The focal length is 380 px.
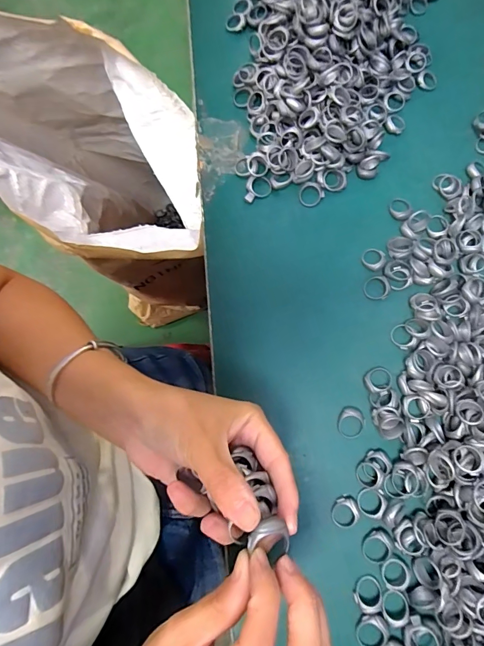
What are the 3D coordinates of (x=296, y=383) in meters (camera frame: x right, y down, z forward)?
(0.054, 0.052, 0.346)

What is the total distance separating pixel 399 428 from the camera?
31.9 centimetres

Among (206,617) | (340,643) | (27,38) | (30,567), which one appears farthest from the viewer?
(27,38)

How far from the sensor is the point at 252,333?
14.14 inches

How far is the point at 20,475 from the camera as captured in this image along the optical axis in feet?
0.795

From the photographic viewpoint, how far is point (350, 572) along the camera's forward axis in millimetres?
310

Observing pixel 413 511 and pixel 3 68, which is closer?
pixel 413 511

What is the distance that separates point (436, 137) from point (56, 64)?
20.84 inches

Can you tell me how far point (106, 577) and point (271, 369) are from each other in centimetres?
23.8

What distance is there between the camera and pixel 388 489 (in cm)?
31.9

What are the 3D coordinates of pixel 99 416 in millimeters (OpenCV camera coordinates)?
(-92, 60, 276)

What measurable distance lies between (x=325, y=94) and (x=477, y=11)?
0.243 metres

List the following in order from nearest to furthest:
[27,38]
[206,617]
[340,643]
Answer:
[206,617] → [340,643] → [27,38]

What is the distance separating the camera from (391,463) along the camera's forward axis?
1.044ft

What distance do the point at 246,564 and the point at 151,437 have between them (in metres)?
0.087

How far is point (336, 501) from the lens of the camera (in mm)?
321

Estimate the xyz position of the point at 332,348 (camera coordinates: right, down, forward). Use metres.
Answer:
(0.087, 0.022, 0.348)

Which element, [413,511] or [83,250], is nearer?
[413,511]

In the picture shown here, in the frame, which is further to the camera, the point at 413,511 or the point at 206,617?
the point at 413,511

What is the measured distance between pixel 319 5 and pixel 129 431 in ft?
1.384

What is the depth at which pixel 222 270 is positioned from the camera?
1.210 feet

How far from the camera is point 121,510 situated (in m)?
0.398

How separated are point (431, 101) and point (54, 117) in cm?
61.0
